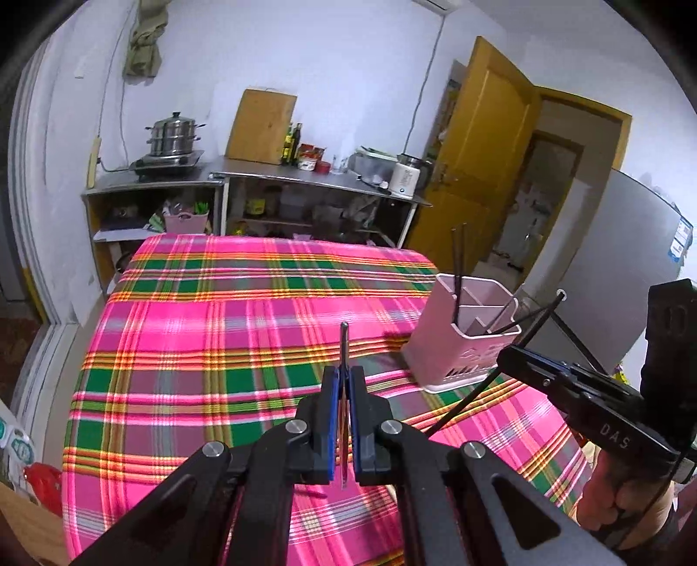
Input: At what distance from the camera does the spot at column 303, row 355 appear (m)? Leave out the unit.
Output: 0.356
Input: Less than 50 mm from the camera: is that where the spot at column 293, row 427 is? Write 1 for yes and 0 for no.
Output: 0
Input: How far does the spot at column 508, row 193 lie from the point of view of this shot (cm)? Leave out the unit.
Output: 169.2
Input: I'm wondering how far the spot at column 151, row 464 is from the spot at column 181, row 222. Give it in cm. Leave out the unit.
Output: 113.2
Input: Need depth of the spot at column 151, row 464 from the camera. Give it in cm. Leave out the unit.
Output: 17.7
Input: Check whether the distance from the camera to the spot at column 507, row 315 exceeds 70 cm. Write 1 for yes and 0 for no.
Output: 0
